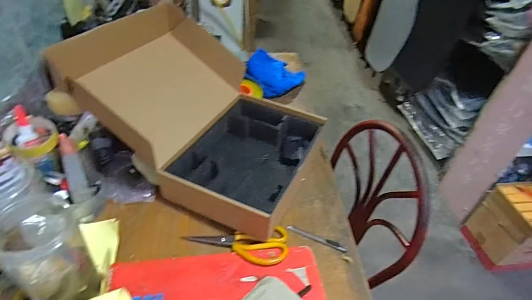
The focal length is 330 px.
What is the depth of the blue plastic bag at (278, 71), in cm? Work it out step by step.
Opposite edges: (251, 55), (302, 83)
Physical size ≈ 20.1 cm
Size in the image = √((302 − 251)² + (83 − 55)²) = 58 px
Distance = focal length × physical size ÷ size in the image = 330 × 20.1 ÷ 58 = 114.4 cm
